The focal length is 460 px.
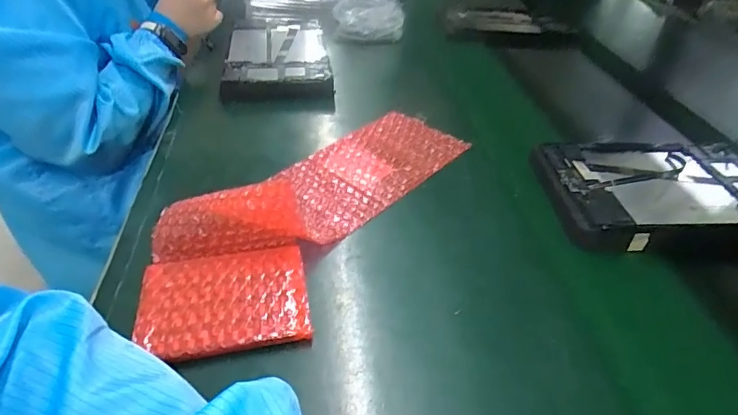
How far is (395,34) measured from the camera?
0.834 metres

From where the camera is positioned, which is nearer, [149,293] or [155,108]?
[149,293]

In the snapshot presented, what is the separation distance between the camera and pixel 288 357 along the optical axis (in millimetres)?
337

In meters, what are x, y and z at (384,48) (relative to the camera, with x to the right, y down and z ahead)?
(0.028, -0.293, 0.849)

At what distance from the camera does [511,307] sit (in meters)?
0.357

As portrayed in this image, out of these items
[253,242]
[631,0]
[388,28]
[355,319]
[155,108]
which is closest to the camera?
[355,319]

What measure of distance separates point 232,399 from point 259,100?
47.0cm

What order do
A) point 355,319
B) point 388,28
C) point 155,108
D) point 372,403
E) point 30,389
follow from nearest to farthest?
point 30,389
point 372,403
point 355,319
point 155,108
point 388,28

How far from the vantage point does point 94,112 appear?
1.787 feet

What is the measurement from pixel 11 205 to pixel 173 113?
0.270 meters

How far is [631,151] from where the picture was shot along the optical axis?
53.0 cm

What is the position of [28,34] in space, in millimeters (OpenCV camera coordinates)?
(-354, -180, 485)

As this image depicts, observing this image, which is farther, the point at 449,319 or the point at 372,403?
the point at 449,319

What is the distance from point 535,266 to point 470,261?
0.054 metres

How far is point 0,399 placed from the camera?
244 millimetres

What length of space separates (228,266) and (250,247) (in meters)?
0.027

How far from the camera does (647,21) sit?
72.68 inches

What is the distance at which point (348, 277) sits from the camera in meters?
0.389

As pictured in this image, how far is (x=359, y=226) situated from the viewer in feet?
1.440

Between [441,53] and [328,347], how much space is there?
25.45 inches

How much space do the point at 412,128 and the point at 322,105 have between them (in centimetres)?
14.1

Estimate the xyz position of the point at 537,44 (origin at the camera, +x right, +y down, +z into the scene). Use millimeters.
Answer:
(325, -316, 887)

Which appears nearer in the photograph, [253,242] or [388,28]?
[253,242]
